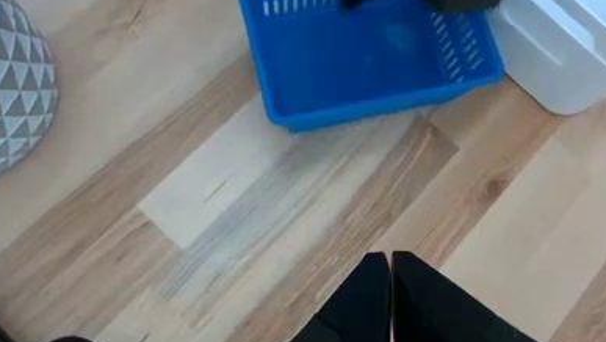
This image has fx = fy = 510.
distance camera the spot at pixel (x=119, y=90)
(in inches) Roughly is fine. Return JSON.

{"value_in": 14}

distance camera the spot at pixel (x=64, y=148)
(in inches) Roughly is fine. Return JSON.

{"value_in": 14}

distance camera the spot at pixel (x=285, y=204)
(in inches) Roughly is fine. Return JSON.

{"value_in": 14}

